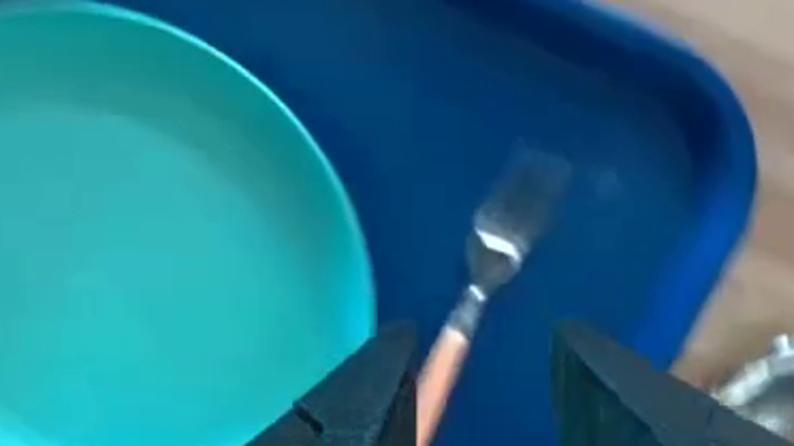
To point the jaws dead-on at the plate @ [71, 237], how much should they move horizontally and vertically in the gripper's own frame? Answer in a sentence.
It's 17.8 centimetres to the left and 6.3 centimetres down in the gripper's frame.
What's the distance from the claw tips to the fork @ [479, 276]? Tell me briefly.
Estimated at 21.6 centimetres.
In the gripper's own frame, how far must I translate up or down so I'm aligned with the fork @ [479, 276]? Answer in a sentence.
The TCP, moving up or down in the tool frame to center on the fork @ [479, 276], needs to go 7.9 centimetres down.
